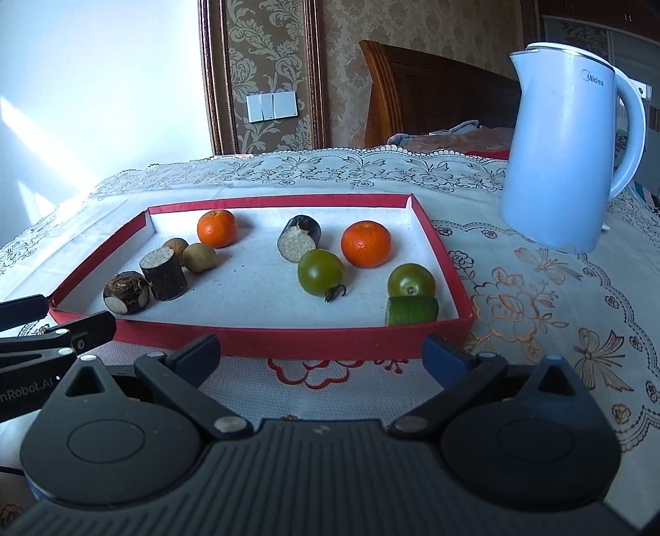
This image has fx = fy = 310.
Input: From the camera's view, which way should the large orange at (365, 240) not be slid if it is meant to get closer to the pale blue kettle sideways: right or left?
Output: Left
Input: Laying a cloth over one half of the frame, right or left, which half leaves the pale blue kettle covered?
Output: Right
